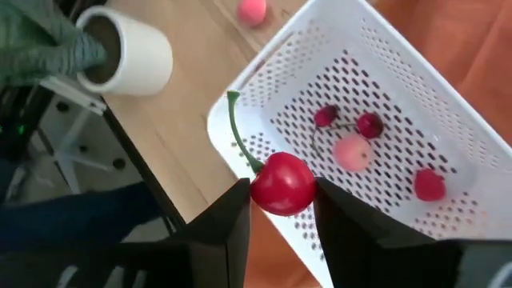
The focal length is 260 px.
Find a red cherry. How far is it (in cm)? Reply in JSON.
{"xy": [429, 182], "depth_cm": 21.9}
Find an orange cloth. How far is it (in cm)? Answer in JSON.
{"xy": [458, 30], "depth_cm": 19.7}
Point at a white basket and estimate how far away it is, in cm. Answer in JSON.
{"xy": [337, 59], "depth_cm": 24.9}
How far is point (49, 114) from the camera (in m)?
1.741
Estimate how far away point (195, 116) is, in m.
0.336
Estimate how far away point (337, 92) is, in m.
0.252
